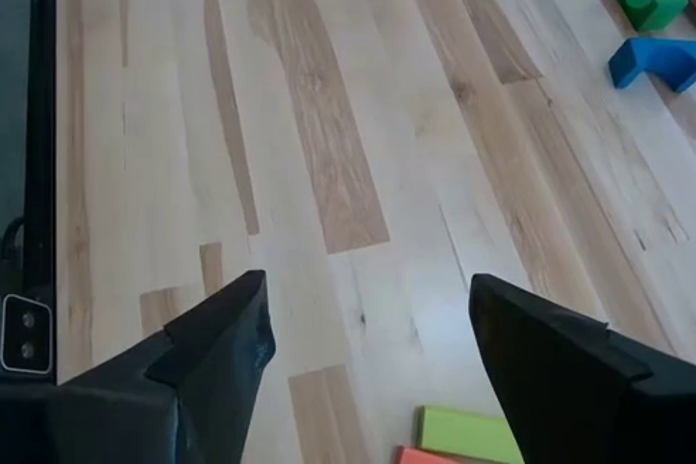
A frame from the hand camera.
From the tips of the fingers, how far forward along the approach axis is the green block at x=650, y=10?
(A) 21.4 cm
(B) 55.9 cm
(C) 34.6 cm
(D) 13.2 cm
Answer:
(C) 34.6 cm
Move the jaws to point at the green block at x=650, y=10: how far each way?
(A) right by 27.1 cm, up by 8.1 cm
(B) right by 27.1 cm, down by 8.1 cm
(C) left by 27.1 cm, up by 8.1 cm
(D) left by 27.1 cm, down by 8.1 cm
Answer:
(A) right by 27.1 cm, up by 8.1 cm
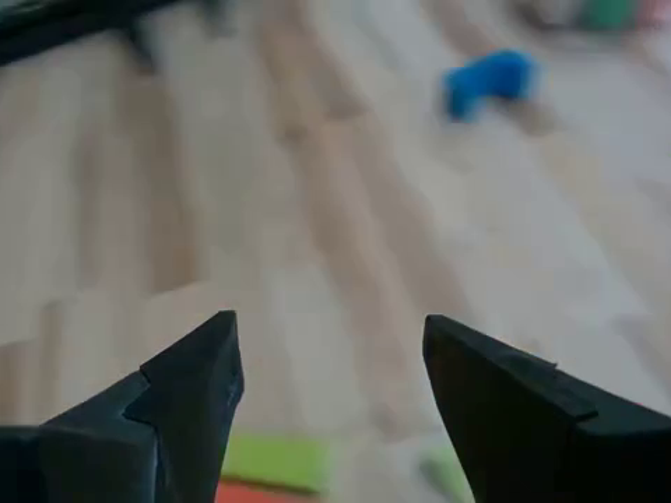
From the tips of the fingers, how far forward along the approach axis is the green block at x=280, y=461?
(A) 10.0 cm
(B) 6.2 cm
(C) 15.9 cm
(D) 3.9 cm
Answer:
(A) 10.0 cm
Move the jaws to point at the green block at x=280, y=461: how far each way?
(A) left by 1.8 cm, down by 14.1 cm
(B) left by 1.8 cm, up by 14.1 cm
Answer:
(A) left by 1.8 cm, down by 14.1 cm
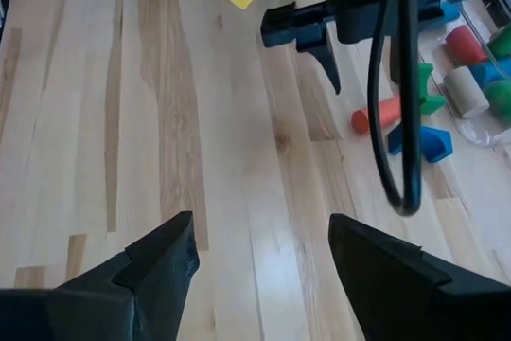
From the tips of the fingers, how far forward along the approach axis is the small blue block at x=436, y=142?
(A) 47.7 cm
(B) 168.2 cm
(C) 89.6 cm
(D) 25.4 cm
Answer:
(D) 25.4 cm
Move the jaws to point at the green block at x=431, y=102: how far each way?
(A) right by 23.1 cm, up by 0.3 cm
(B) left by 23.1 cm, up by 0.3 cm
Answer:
(A) right by 23.1 cm, up by 0.3 cm
